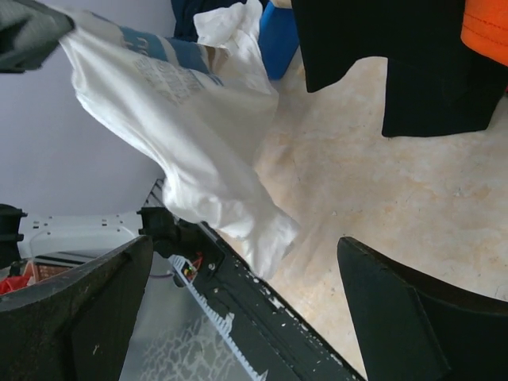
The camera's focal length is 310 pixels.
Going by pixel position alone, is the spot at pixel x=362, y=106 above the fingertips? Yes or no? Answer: yes
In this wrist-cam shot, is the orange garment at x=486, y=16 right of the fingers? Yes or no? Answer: yes
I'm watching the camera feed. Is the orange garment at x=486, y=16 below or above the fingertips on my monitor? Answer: above
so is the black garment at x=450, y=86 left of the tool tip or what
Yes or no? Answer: no
